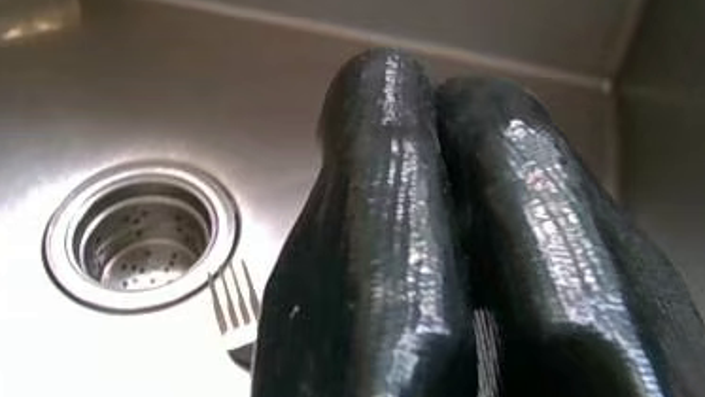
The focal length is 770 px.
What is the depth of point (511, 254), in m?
0.063
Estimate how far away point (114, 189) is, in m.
0.445
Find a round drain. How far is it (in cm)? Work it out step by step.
Location: (140, 235)
Endpoints: (46, 238), (235, 238)
Span in the image = 235 - 46 = 189 px
Actual span ≈ 10.3 cm
Distance from the camera = focal length × actual span / span in the image = 770 × 10.3 / 189 = 42.0 cm
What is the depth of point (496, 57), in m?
0.518
